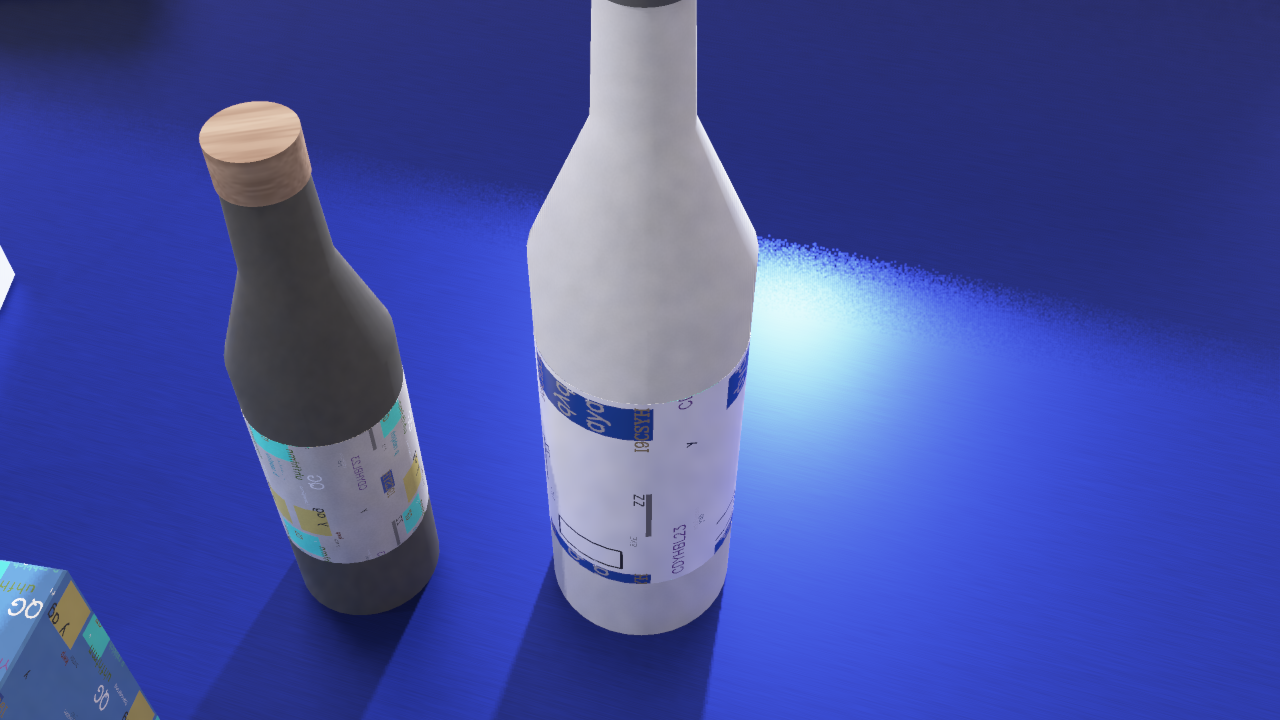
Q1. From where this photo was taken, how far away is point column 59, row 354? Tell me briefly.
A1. It's roughly 0.628 m from the lens.

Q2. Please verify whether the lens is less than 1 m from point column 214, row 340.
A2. yes

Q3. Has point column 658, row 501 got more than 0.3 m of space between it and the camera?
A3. yes

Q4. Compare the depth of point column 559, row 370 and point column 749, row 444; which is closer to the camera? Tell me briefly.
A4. Pretty sure it's point column 559, row 370.

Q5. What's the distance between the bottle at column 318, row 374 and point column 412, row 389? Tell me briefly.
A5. Roughly 0.191 m in a straight line.

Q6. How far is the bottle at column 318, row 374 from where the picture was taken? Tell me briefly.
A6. Estimated at 0.422 m.

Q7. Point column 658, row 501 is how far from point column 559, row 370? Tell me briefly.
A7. 0.068 m

